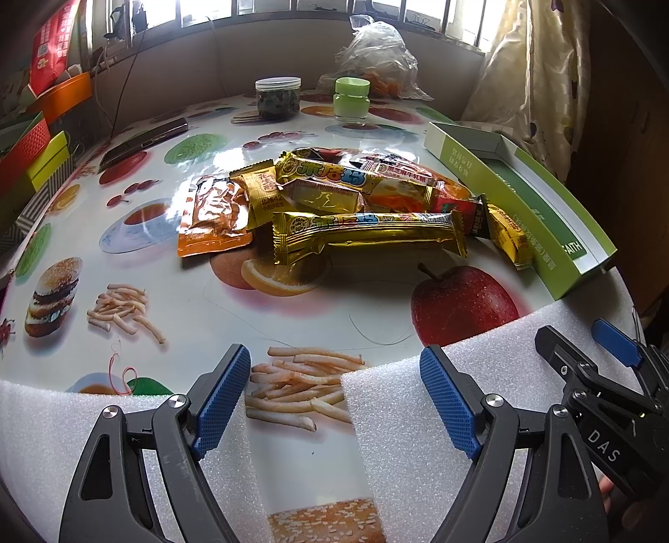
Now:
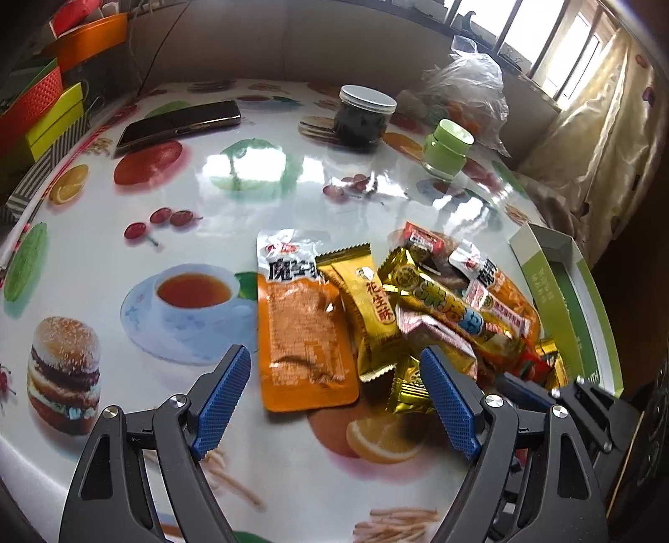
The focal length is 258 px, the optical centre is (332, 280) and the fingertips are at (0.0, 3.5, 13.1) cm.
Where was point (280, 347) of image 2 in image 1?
[195, 220]
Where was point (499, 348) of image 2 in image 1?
[393, 188]
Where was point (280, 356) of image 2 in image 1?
[194, 224]
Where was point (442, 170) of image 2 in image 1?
[350, 116]
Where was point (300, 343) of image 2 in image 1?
[209, 214]
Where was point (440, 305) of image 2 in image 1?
[320, 171]
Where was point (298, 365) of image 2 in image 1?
[206, 226]
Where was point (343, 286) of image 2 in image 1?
[243, 181]
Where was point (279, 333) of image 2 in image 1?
[196, 213]
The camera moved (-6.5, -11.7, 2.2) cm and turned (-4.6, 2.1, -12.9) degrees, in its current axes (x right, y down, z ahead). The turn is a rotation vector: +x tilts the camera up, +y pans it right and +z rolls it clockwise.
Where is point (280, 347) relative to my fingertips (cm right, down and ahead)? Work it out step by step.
Same point in image 1: (195, 220)
Lens distortion: too large to triangulate
Depth ≈ 13.6 cm
Right of the camera ≈ -2.9 cm
Down from the camera ≈ 3.7 cm
From the fingertips = (right, down, depth) - fingertips = (-2.9, 3.7, 13.6) - (0.0, 3.5, 13.1) = (-2.9, 0.2, 0.5) cm
Would closing now pinch that exact spot? maybe
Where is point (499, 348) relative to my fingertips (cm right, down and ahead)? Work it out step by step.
Same point in image 1: (393, 188)
Lens distortion: too large to triangulate
Depth ≈ 14.9 cm
Right of the camera ≈ 11.8 cm
Down from the camera ≈ 4.8 cm
From the fingertips = (right, down, depth) - fingertips = (11.8, 4.8, 14.9) - (0.0, 3.5, 13.1) = (11.8, 1.3, 1.8) cm
Would closing now pinch that exact spot? no
